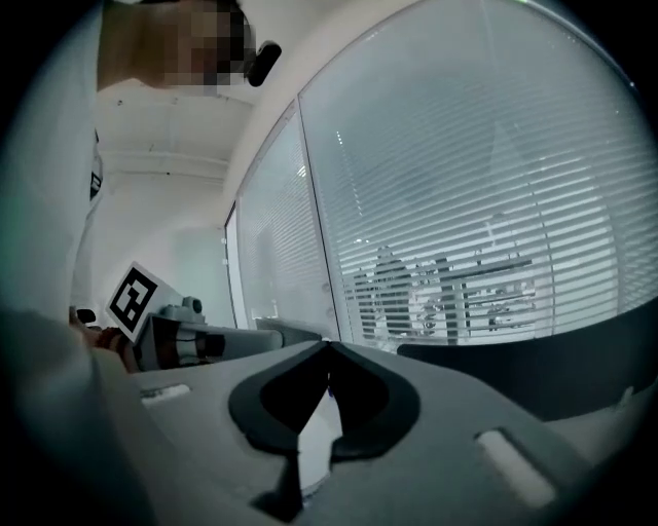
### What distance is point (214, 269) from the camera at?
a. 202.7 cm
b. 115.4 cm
a

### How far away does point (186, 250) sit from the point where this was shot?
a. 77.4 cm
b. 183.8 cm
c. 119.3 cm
b

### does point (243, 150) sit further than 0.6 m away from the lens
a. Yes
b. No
a

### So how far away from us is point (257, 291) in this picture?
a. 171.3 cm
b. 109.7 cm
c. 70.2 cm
b

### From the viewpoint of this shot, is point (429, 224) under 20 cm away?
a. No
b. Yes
a

